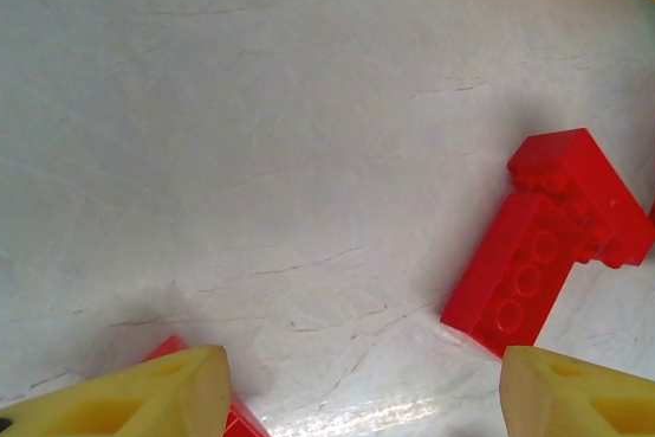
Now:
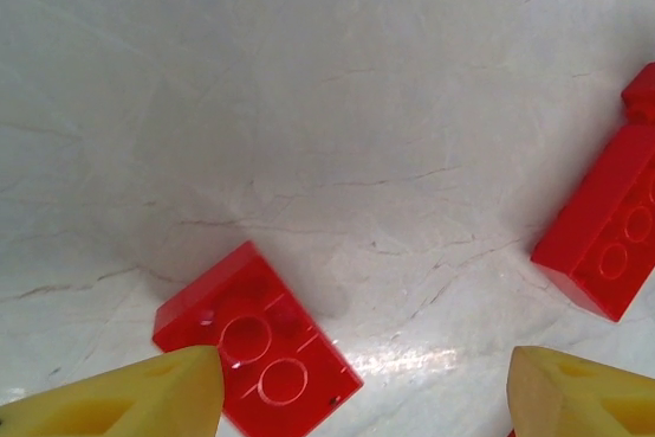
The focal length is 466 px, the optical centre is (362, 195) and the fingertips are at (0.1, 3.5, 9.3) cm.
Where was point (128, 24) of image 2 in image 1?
[52, 158]
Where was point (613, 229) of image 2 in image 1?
[505, 287]
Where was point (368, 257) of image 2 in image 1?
[288, 336]
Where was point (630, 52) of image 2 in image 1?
[511, 129]
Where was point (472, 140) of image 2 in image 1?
[375, 221]
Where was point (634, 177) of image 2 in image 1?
[518, 239]
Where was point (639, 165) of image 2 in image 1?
[521, 229]
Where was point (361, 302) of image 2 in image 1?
[285, 378]
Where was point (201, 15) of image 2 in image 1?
[118, 143]
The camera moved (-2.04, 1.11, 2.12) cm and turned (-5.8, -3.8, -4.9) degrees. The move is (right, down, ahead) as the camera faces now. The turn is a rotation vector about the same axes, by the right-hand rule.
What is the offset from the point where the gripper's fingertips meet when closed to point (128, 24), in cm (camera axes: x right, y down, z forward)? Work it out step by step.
Same point in image 1: (52, 158)
Lens distortion: small
Without the rotation = (52, 158) rotated by (5.8, 3.8, 4.9) degrees = (96, 88)
Parallax in y = 88 − 24 = 64 px
Pixels from centre = 88 − 195 = -107 px
Depth = (focal length × move down − pixels from centre × move ahead) ÷ parallax = (466 × 1.11 − (-107) × 2.12) ÷ 64 = (517.26 − (-226.84)) ÷ 64 = 744.1 ÷ 64 = 11.6 cm
Right of the camera = (x − centre x) × depth ÷ focal length = (128 − 362) × 11.6 ÷ 466 = -5.8 cm
Down from the camera = (y − centre y) × depth ÷ focal length = (24 − 195) × 11.6 ÷ 466 = -4.3 cm
Offset = (right, down, depth) − fingertips = (-5.8, -4.3, 11.6) − (0.1, 3.5, 9.3) = (-5.9, -7.8, 2.3) cm
Would the fingertips close on that exact spot? no
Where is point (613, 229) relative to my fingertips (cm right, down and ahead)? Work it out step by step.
Same point in image 1: (505, 287)
Lens distortion: small
Without the rotation = (505, 287) rotated by (5.8, 3.8, 4.9) degrees = (530, 254)
Parallax in x = 530 − 613 = -83 px
Pixels from centre = 530 − 362 = 168 px
Depth = (focal length × move right − pixels from centre × move ahead) ÷ parallax = (466 × (-2.04) − 168 × 2.12) ÷ (-83) = (-950.64 − 356.16) ÷ (-83) = -1306.8 ÷ (-83) = 15.7 cm
Right of the camera = (x − centre x) × depth ÷ focal length = (613 − 362) × 15.7 ÷ 466 = 8.5 cm
Down from the camera = (y − centre y) × depth ÷ focal length = (229 − 195) × 15.7 ÷ 466 = 1.1 cm
Offset = (right, down, depth) − fingertips = (8.5, 1.1, 15.7) − (0.1, 3.5, 9.3) = (8.4, -2.4, 6.4) cm
Would the fingertips close on that exact spot? no
